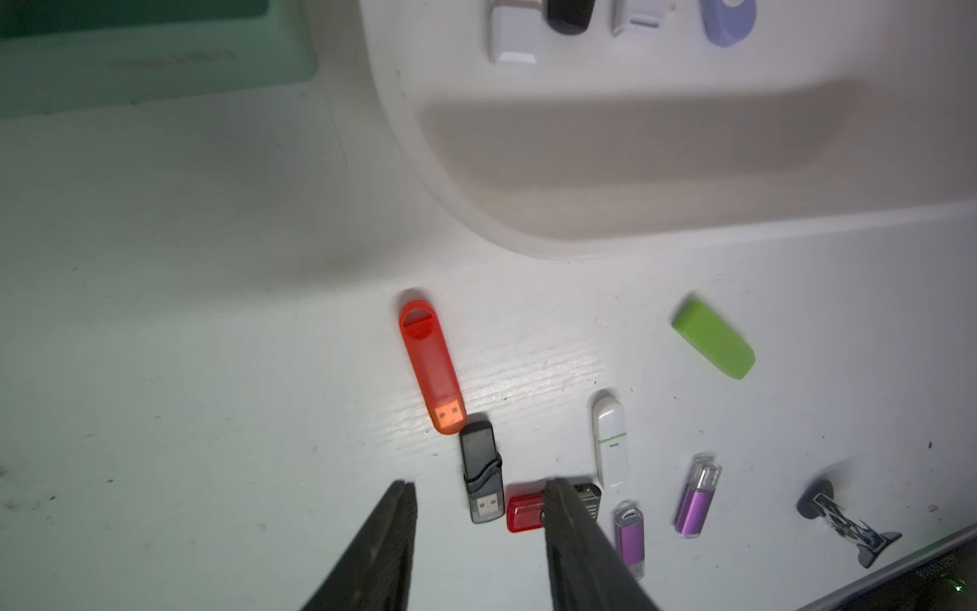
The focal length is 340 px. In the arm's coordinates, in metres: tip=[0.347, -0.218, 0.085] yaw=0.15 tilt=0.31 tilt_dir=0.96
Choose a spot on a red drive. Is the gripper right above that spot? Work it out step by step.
Red drive: pixel (422, 334)
Going straight down, the gripper lands at: (453, 382)
Gap right in the image ~ -0.014 m
Gap up in the image ~ 0.023 m
Image right, in the arm's axes = (cos(yaw), sin(yaw)) = (cos(0.15), sin(0.15)) = (0.989, 0.149)
Image up, in the arm's axes = (-sin(yaw), cos(yaw)) = (-0.149, 0.989)
Move = gap right * image right + gap up * image up = -0.014 * (0.989, 0.149) + 0.023 * (-0.149, 0.989) = (-0.017, 0.021) m
Target = tip + move = (0.347, -0.218) + (-0.017, 0.021) = (0.330, -0.197) m
Length of the move = sqrt((-0.017)**2 + 0.021**2) = 0.027 m
Lined up (within 0.02 m)? 0.027 >= 0.02, so no
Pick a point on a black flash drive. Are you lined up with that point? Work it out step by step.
Black flash drive: pixel (480, 454)
Going straight down, the gripper lands at: (453, 382)
Gap right in the image ~ 0.012 m
Gap up in the image ~ -0.039 m
Image right, in the arm's axes = (cos(yaw), sin(yaw)) = (cos(0.15), sin(0.15)) = (0.989, 0.149)
Image up, in the arm's axes = (-sin(yaw), cos(yaw)) = (-0.149, 0.989)
Move = gap right * image right + gap up * image up = 0.012 * (0.989, 0.149) + (-0.039) * (-0.149, 0.989) = (0.018, -0.037) m
Target = tip + move = (0.347, -0.218) + (0.018, -0.037) = (0.365, -0.255) m
Length of the move = sqrt(0.018**2 + (-0.037)**2) = 0.041 m
Lined up (within 0.02 m)? 0.041 >= 0.02, so no
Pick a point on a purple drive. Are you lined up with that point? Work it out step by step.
Purple drive: pixel (703, 476)
Going straight down, the gripper lands at: (453, 382)
Gap right in the image ~ 0.154 m
Gap up in the image ~ -0.079 m
Image right, in the arm's axes = (cos(yaw), sin(yaw)) = (cos(0.15), sin(0.15)) = (0.989, 0.149)
Image up, in the arm's axes = (-sin(yaw), cos(yaw)) = (-0.149, 0.989)
Move = gap right * image right + gap up * image up = 0.154 * (0.989, 0.149) + (-0.079) * (-0.149, 0.989) = (0.164, -0.055) m
Target = tip + move = (0.347, -0.218) + (0.164, -0.055) = (0.511, -0.273) m
Length of the move = sqrt(0.164**2 + (-0.055)**2) = 0.173 m
Lined up (within 0.02 m)? 0.173 >= 0.02, so no
